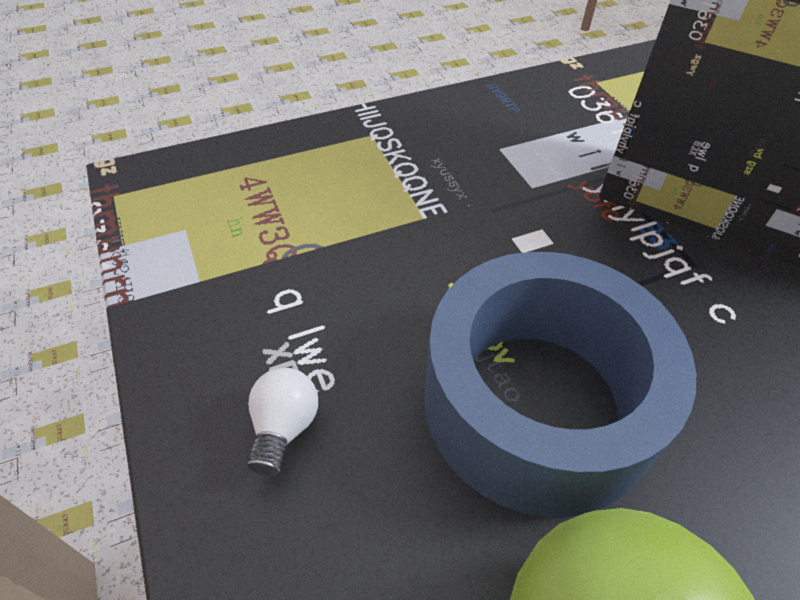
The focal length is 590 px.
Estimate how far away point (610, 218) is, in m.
0.366
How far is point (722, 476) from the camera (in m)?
0.262
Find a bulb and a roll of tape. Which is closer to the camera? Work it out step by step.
Bulb: pixel (279, 415), depth ≈ 24.9 cm
Roll of tape: pixel (577, 323), depth ≈ 28.8 cm
Comparison: 24.9 < 28.8
Closer: bulb
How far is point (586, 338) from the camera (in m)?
0.291
